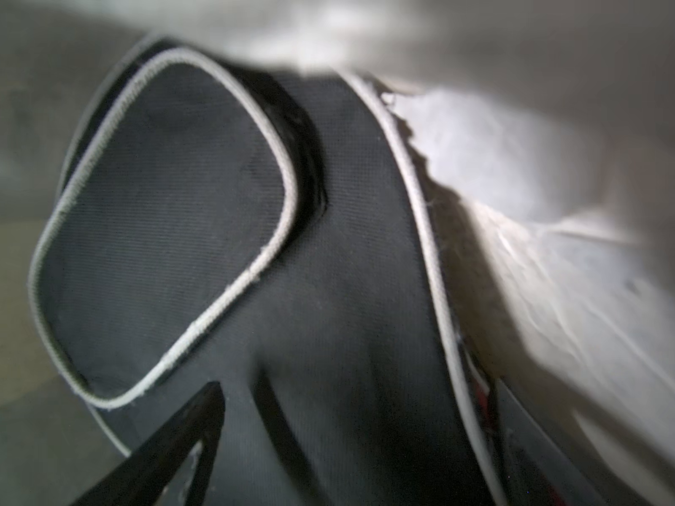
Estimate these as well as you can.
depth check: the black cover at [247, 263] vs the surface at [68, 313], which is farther Looks like the surface at [68, 313].
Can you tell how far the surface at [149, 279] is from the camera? 112 millimetres from the camera.
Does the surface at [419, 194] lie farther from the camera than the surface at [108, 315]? no
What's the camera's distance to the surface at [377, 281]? Maybe 95 millimetres.
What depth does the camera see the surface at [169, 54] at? Its depth is about 95 millimetres.
